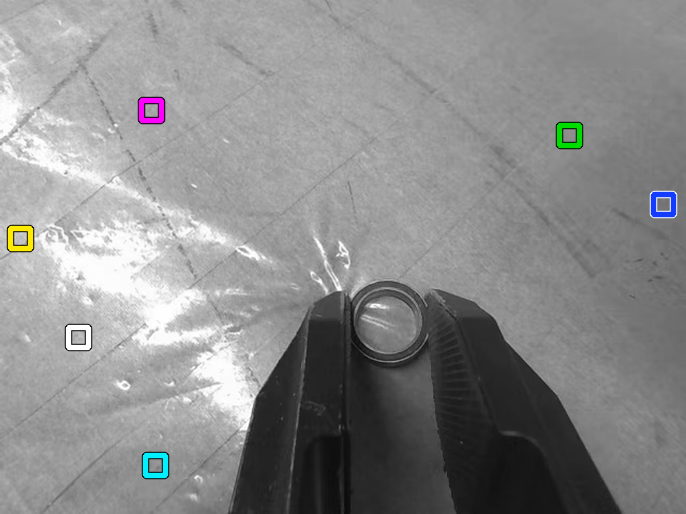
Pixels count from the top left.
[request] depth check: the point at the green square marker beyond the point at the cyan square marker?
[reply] Yep.
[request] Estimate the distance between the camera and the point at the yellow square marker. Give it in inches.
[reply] About 4.4 inches.
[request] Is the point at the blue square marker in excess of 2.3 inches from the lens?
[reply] Yep.
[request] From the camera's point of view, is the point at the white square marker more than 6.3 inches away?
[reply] Nope.
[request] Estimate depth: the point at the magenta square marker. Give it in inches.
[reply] About 5.0 inches.
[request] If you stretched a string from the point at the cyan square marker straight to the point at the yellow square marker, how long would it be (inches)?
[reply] About 2.7 inches.
